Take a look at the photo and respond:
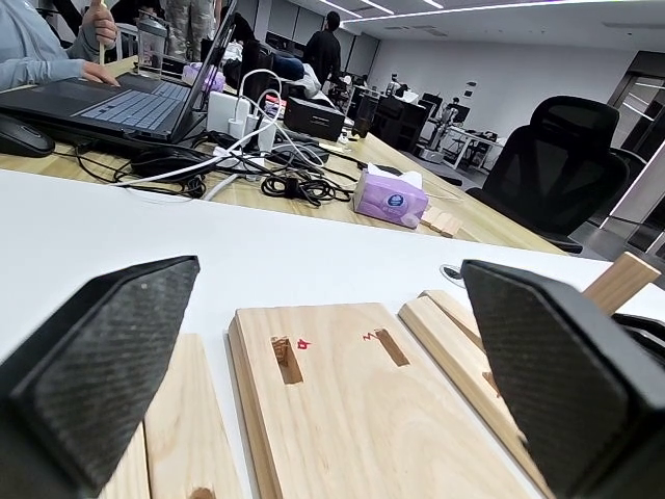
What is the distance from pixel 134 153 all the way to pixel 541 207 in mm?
1331

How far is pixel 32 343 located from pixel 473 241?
730 mm

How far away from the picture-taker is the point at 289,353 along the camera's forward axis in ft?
0.746

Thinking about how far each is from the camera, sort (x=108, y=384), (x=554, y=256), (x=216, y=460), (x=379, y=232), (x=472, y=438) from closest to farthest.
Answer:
(x=108, y=384) < (x=216, y=460) < (x=472, y=438) < (x=379, y=232) < (x=554, y=256)

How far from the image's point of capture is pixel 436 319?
0.324 metres

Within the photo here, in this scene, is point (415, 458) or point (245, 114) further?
point (245, 114)

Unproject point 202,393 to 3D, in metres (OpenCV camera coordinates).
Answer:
(-0.074, 0.077, 0.180)

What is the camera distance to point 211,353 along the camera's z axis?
0.758 feet

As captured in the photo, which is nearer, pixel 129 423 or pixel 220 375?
pixel 129 423

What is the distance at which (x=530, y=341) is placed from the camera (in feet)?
0.211

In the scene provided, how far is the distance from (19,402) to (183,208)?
0.399 m

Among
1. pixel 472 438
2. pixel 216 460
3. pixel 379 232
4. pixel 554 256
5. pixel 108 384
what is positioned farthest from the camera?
pixel 554 256

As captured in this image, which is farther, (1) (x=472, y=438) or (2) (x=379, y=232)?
(2) (x=379, y=232)

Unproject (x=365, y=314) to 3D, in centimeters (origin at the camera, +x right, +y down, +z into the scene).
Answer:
(3.1, 5.1, 28.7)

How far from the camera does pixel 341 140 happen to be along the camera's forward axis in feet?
3.979

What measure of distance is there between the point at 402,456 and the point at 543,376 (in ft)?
0.491

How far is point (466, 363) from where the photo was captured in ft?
0.895

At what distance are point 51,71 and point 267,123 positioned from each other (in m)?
0.583

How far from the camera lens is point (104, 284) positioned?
6.2cm

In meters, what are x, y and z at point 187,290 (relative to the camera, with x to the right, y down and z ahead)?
(-0.041, 0.009, 0.089)

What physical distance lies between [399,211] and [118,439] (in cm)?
56.0

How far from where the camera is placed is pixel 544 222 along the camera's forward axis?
1200 millimetres

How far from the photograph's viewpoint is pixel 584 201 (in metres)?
1.104
